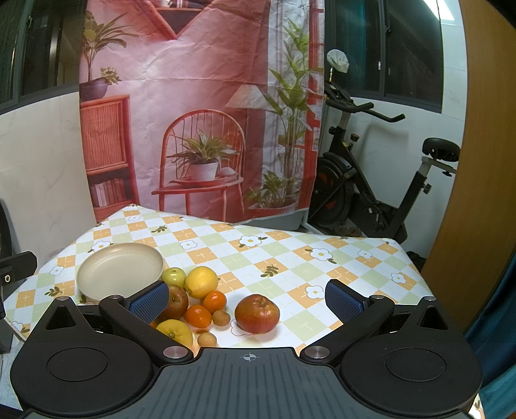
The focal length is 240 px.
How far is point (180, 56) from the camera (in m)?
0.792
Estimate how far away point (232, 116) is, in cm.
103.5
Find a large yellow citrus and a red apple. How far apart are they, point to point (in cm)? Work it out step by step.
Large yellow citrus: pixel (201, 281), depth ~ 40.2 cm
Red apple: pixel (257, 315), depth ~ 33.4 cm
Offset across the image ~ 9.9 cm
Depth offset = 40.2 - 33.4 = 6.8 cm
Distance = sqrt(offset across the image**2 + depth offset**2) = sqrt(9.9**2 + 6.8**2) = 12.0 cm
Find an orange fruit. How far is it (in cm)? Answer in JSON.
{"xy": [215, 300], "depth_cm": 38.5}
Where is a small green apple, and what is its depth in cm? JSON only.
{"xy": [173, 275], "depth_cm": 41.8}
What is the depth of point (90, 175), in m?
0.819
